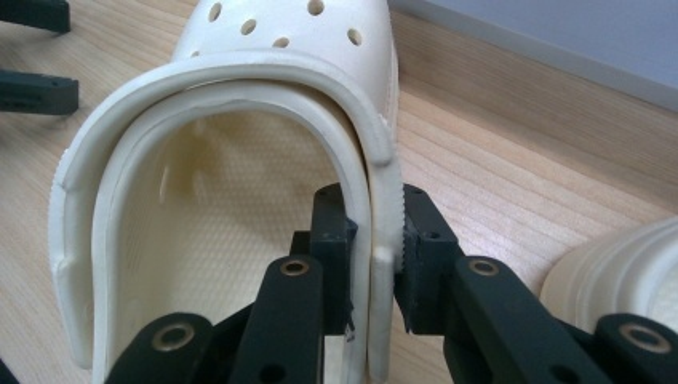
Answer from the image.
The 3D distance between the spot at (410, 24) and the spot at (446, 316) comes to 18.1 centimetres.
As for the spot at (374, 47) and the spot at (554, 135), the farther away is the spot at (554, 135).
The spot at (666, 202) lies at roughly 15.0 centimetres from the camera.
